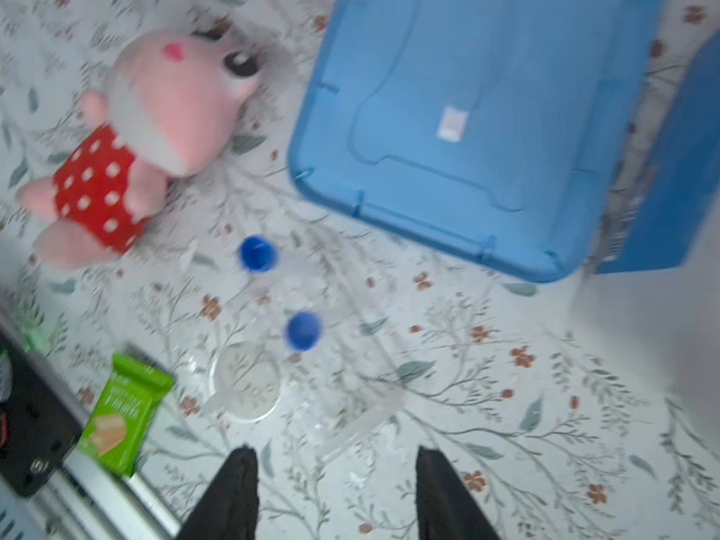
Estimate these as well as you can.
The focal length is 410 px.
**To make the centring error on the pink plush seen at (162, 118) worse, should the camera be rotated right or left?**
right

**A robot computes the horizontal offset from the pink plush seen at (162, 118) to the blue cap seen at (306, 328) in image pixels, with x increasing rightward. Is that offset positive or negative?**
positive

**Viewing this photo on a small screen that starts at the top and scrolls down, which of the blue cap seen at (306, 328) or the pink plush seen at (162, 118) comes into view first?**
the pink plush

